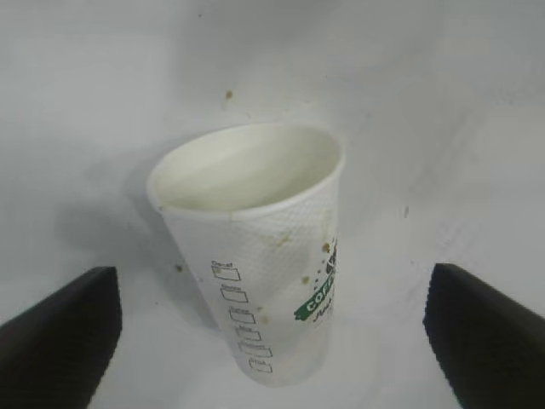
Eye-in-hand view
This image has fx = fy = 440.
**Check whether the cup measures more than 10 cm from side to side. Reply YES or NO.**
NO

**Give me a length estimate for the cup. Answer in a sentence.**
Physically, the cup is about 11.4 cm in length.

